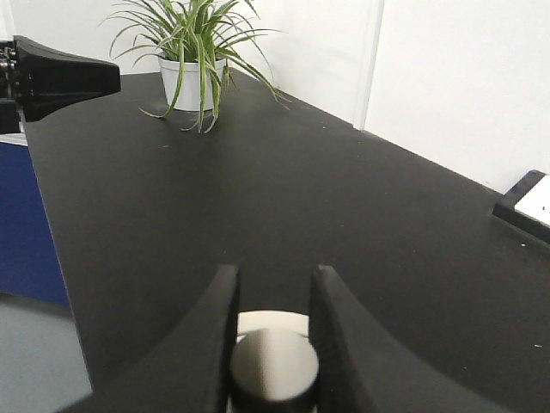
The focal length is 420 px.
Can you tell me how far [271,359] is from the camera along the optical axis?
0.310 ft

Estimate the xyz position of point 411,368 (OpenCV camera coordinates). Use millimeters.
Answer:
(24, 31, 75)

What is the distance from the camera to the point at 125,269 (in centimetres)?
55.4

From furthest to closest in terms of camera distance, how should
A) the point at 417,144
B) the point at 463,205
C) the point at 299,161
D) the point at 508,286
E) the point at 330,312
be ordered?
the point at 417,144
the point at 299,161
the point at 463,205
the point at 508,286
the point at 330,312

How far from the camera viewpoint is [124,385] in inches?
2.76

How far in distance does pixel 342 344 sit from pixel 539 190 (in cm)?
74.1

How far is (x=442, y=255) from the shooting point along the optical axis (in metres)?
0.616

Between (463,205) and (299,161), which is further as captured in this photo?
(299,161)

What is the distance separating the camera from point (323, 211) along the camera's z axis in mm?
712

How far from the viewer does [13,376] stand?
4.095 ft

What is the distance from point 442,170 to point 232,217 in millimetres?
470

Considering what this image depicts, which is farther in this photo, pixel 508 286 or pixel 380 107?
pixel 380 107

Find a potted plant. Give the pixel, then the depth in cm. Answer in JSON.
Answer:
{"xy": [195, 51], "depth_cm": 106.6}

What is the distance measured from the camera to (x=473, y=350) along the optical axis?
0.463 metres

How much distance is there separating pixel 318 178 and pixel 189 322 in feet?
2.438

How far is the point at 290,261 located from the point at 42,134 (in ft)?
2.231

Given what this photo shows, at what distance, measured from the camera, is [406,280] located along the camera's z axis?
1.849ft

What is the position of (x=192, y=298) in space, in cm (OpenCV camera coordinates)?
(-10.1, 12.8, 51.3)
